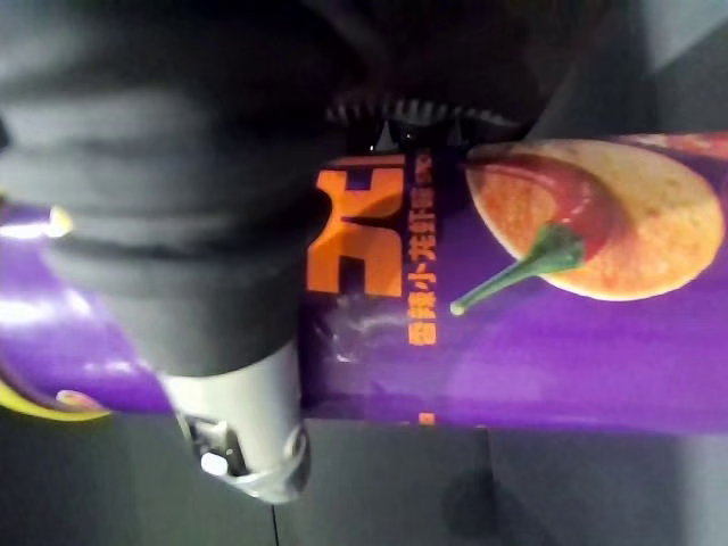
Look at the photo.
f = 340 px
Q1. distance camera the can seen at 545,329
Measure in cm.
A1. Approximately 7.4 cm

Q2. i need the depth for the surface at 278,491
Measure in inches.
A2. Approximately 3.4 in

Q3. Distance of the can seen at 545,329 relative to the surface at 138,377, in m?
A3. Approximately 0.097 m

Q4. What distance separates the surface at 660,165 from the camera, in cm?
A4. Approximately 7.7 cm

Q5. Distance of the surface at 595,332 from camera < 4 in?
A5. Yes

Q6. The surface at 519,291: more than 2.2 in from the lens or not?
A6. Yes

